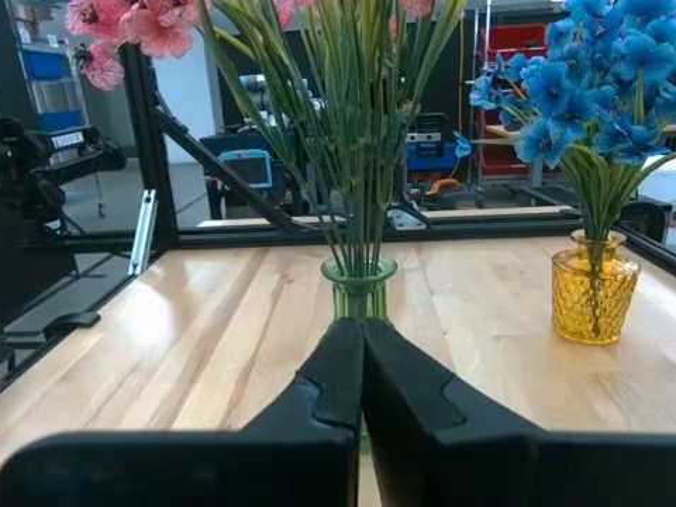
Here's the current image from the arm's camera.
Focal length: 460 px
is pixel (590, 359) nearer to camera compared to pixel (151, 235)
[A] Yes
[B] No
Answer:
A
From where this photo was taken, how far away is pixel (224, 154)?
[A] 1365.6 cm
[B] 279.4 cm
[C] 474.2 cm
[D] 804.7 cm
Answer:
B
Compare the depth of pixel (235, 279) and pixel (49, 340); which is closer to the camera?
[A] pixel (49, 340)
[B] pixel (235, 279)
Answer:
A
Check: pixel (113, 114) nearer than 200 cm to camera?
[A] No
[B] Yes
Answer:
A
